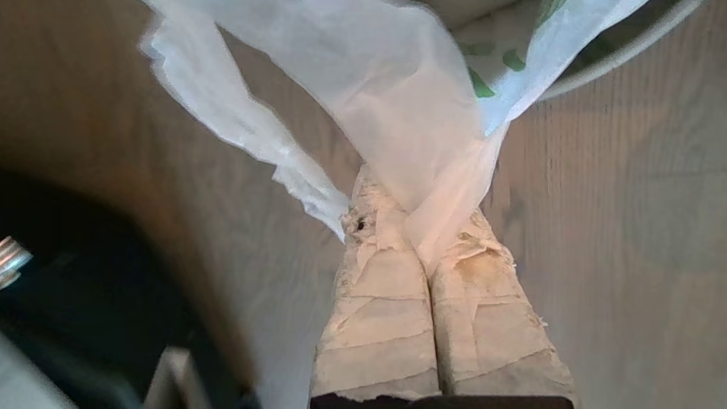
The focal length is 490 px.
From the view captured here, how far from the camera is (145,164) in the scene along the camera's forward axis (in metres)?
0.569

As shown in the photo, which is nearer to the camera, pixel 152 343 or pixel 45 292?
pixel 45 292

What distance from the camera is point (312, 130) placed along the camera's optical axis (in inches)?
20.67

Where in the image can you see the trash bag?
(369, 30)

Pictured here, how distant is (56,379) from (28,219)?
138 millimetres

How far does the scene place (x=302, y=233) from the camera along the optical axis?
59.8 cm

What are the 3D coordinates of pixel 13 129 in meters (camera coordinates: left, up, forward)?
(0.389, 0.084, 0.549)

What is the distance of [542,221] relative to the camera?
549 millimetres

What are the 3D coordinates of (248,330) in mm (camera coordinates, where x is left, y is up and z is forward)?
(160, -175, 689)

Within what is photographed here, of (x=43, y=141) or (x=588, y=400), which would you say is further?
(x=588, y=400)

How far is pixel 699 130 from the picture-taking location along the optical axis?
48.2 cm

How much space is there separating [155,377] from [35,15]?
0.370 meters

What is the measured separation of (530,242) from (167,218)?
1.426ft

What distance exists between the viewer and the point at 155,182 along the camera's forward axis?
1.908 ft

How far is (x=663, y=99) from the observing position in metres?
0.470

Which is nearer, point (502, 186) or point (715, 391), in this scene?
point (502, 186)

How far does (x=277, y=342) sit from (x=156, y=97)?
0.367 meters

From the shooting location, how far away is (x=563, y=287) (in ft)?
1.939
